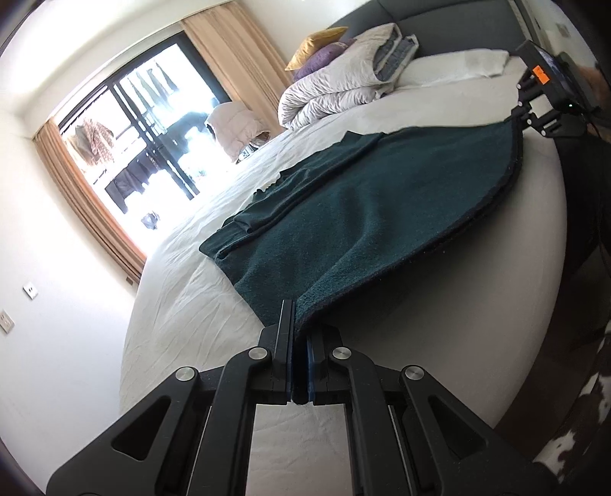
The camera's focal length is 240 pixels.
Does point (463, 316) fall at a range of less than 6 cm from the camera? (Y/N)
N
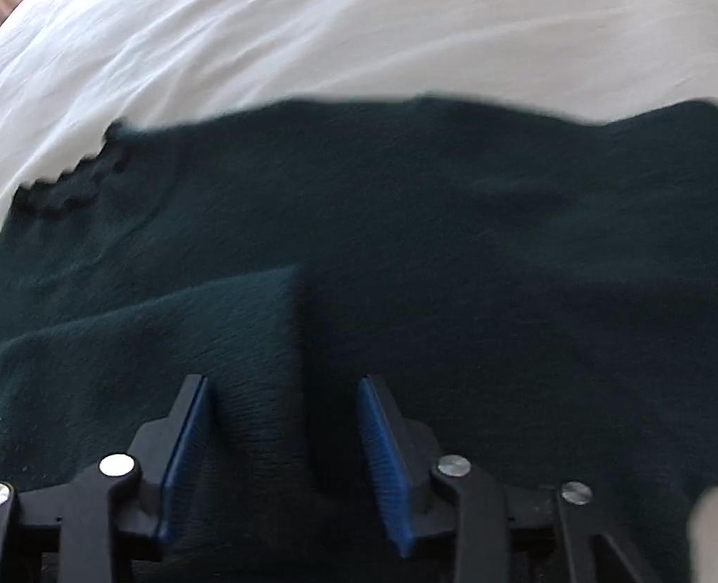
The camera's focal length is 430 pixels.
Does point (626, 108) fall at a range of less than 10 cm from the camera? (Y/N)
N
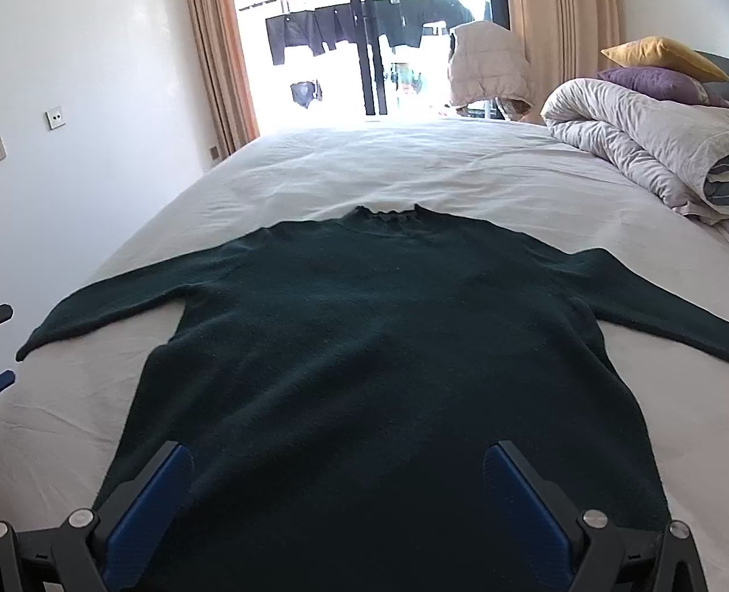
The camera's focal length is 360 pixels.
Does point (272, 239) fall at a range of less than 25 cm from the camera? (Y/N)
N
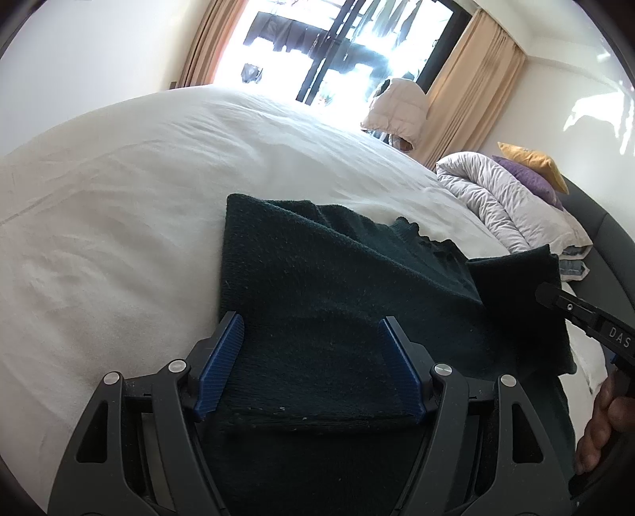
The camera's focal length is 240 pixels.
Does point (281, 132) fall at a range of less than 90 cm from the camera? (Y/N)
Y
